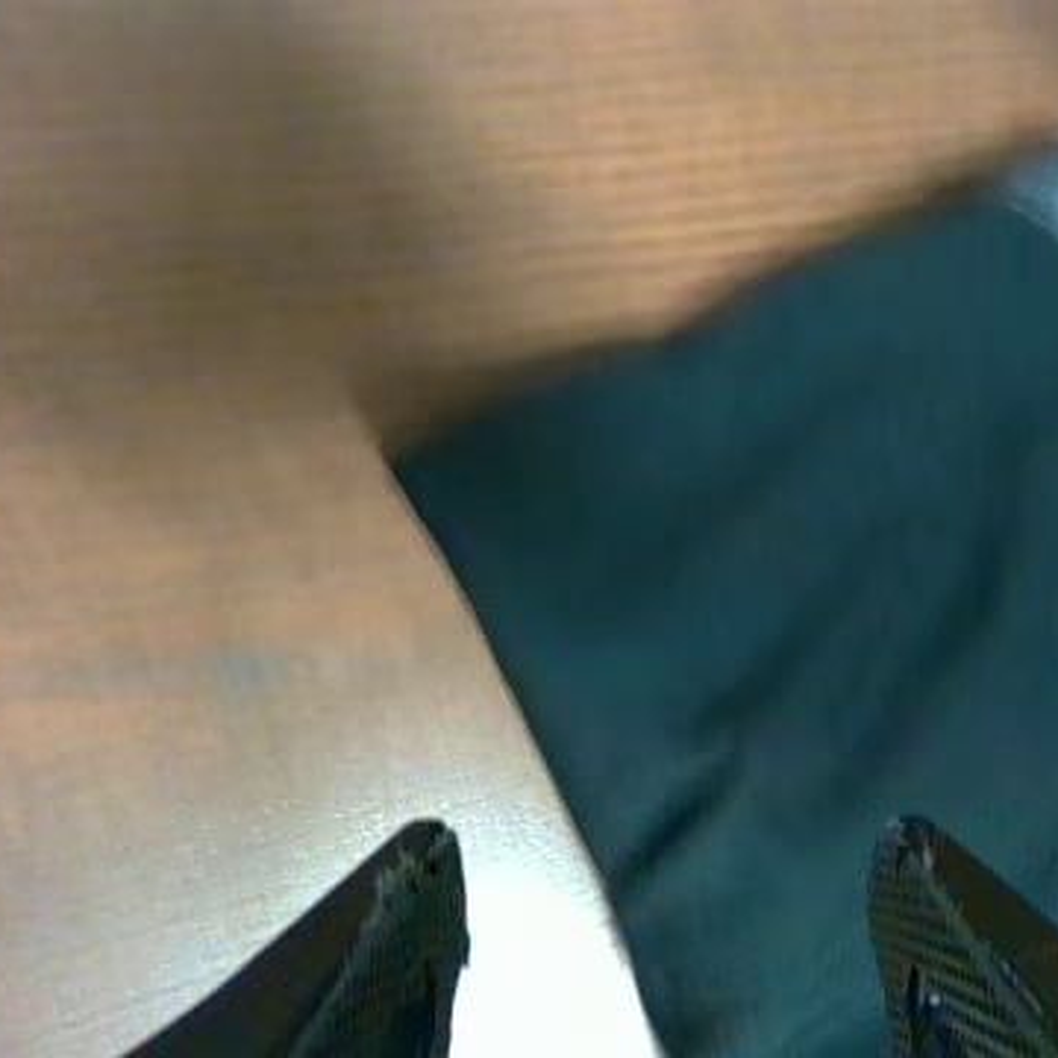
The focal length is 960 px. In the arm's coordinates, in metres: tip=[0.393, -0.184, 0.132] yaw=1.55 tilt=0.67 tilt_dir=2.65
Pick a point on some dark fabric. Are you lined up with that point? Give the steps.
Dark fabric: pixel (850, 548)
Going straight down, the gripper lands at: (468, 743)
Gap right in the picture ≈ 0.102 m
Gap up in the picture ≈ 0.051 m
Picture right, in the arm's axes = (cos(yaw), sin(yaw)) = (cos(1.55), sin(1.55)) = (0.021, 1.000)
Picture up, in the arm's axes = (-sin(yaw), cos(yaw)) = (-1.000, 0.021)
Move = gap right × picture right + gap up × picture up = 0.102 × (0.021, 1.000) + 0.051 × (-1.000, 0.021) = (-0.049, 0.103) m
Target = tip + move = (0.393, -0.184) + (-0.049, 0.103) = (0.344, -0.081) m
Distance to move = √((-0.049)² + 0.103²) = 0.114 m
Lined up (within 0.02 m)? 0.114 ≥ 0.02, so no
